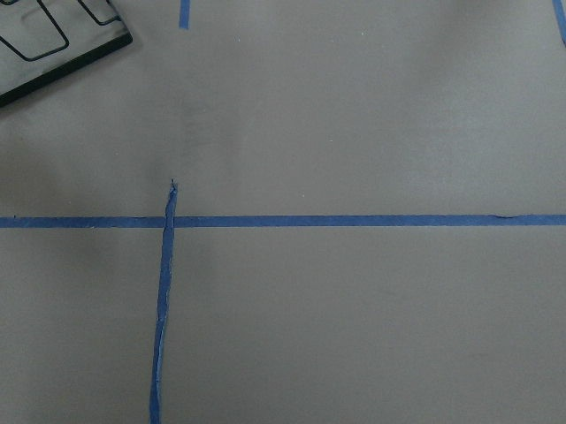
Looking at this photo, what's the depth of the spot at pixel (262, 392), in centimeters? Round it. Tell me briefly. The camera sees the spot at pixel (262, 392) at a depth of 33 cm.
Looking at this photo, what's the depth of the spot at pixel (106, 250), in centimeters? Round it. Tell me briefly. The camera sees the spot at pixel (106, 250) at a depth of 36 cm.
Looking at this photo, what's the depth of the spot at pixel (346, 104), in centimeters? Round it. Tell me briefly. The camera sees the spot at pixel (346, 104) at a depth of 40 cm.
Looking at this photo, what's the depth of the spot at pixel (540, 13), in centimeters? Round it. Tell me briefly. The camera sees the spot at pixel (540, 13) at a depth of 43 cm.
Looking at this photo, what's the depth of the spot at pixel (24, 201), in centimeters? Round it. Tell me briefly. The camera sees the spot at pixel (24, 201) at a depth of 37 cm.
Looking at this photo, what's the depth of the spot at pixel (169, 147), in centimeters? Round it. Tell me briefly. The camera sees the spot at pixel (169, 147) at a depth of 39 cm.
